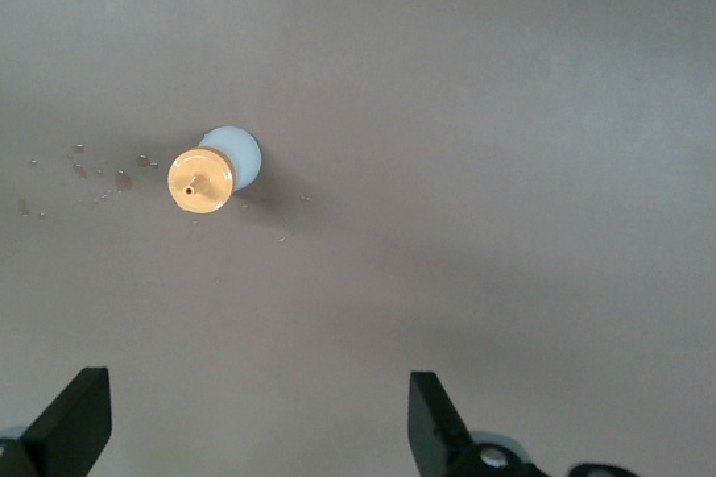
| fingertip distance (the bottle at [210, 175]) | 0.265 metres. |
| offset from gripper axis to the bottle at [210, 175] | 0.057 metres left; 0.047 metres up. |
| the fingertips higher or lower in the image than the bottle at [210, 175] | Lower. |
